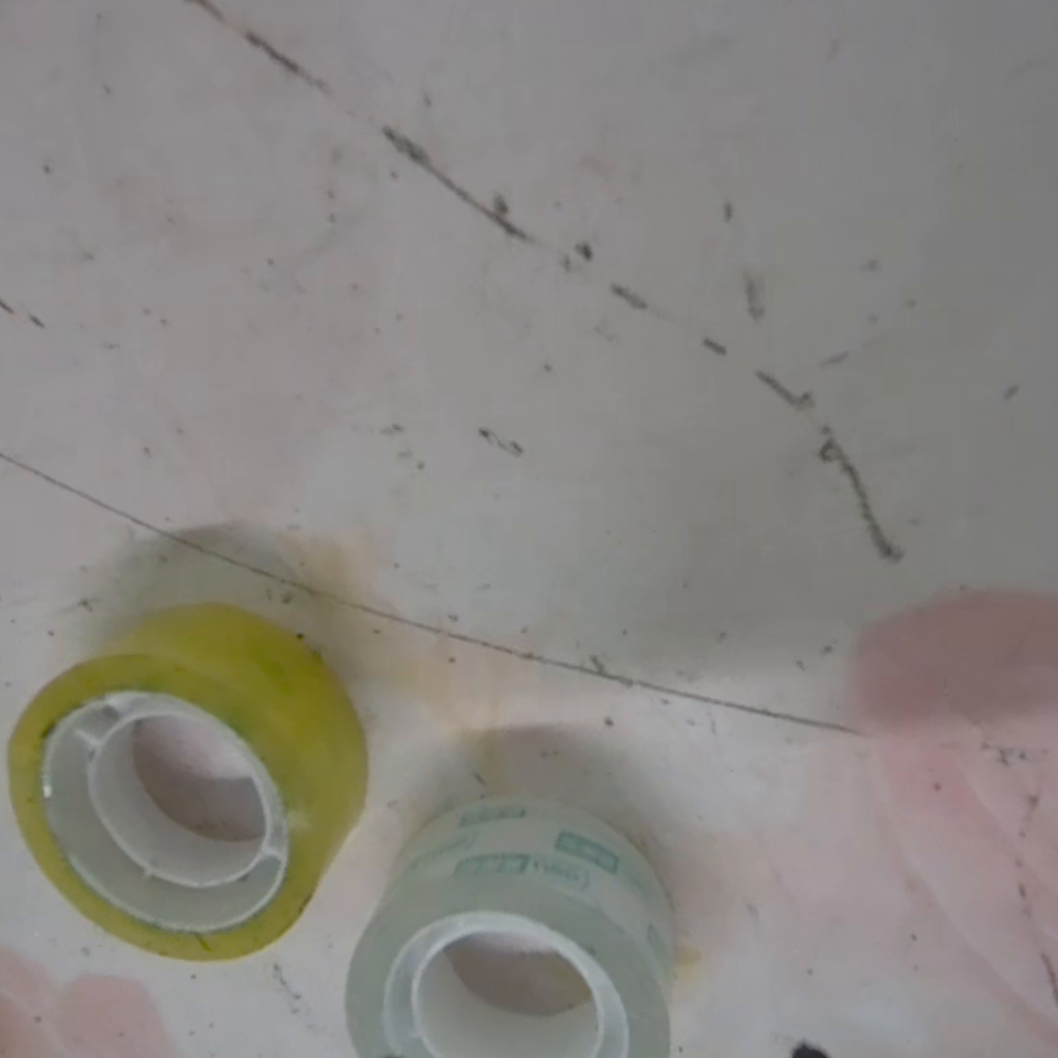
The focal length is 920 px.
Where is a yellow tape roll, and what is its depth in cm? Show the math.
Location: (214, 677)
Endpoints: (52, 881), (344, 692)
Size in pixels = √((344 − 52)² + (881 − 692)²) = 348 px
Real size ≈ 4.9 cm
Depth = focal length × real size ÷ size in pixels = 920 × 4.9 ÷ 348 = 13.0 cm
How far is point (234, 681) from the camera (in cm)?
12.1
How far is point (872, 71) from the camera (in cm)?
10.3
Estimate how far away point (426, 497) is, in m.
0.126
